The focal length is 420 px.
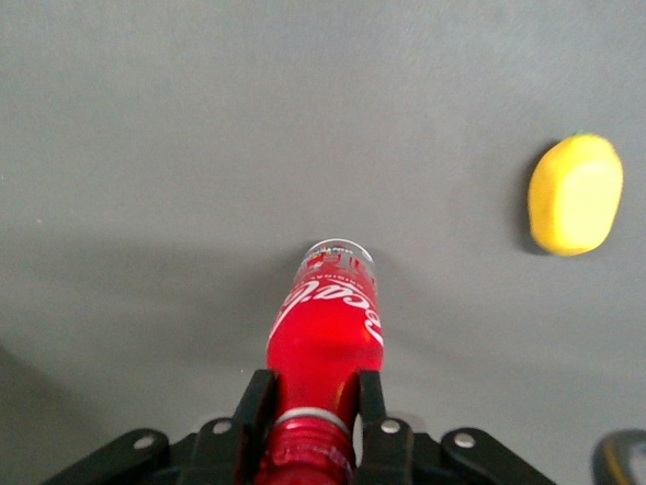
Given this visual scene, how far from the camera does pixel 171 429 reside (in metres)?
0.354

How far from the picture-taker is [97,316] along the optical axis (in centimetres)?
33.3

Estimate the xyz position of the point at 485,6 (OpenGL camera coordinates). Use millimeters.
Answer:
(109, 159, -280)

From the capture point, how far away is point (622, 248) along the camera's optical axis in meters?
0.317

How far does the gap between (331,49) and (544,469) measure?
15.37 inches

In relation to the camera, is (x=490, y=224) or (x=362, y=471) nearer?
(x=362, y=471)

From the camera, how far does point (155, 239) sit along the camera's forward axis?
0.319 m

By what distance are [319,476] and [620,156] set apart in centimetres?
31.6

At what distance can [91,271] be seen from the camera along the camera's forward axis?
0.325 meters

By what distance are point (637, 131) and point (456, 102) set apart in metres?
0.136

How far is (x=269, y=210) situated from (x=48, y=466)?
11.62 inches

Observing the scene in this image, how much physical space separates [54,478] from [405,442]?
78 millimetres

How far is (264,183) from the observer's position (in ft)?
1.013

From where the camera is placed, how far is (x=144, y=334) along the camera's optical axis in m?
0.336

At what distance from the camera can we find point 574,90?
0.292 meters

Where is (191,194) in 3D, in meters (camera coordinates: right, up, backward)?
(-0.096, 0.035, -0.311)

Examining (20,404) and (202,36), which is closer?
(202,36)

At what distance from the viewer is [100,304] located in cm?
33.1

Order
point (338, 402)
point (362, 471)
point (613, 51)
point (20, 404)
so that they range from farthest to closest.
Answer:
point (20, 404) → point (613, 51) → point (338, 402) → point (362, 471)

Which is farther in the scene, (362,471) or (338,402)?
(338,402)

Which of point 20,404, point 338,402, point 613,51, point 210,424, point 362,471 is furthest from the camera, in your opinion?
point 20,404

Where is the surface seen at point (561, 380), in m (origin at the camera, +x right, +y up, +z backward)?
(0.199, -0.115, -0.343)

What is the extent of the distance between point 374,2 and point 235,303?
0.236 m
